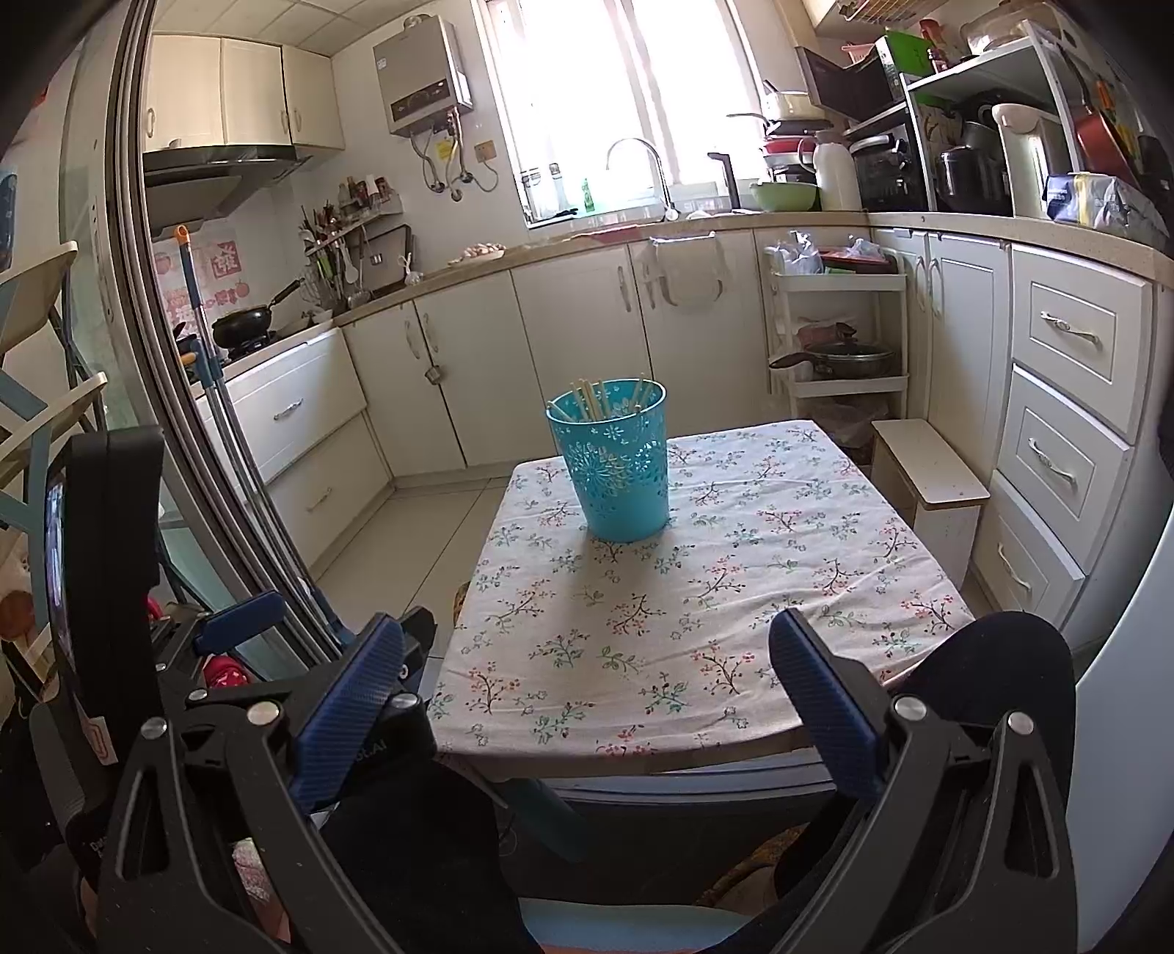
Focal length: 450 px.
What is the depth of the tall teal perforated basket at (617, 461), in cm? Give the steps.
Physical span ≈ 10.8 cm
Opposite edges: (566, 462), (666, 459)
Span in the image = √((666 − 566)² + (462 − 459)²) = 100 px
Depth = focal length × physical span ÷ span in the image = 450 × 10.8 ÷ 100 = 48.6 cm
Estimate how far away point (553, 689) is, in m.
0.352
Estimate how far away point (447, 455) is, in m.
1.659
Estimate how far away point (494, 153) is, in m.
1.471
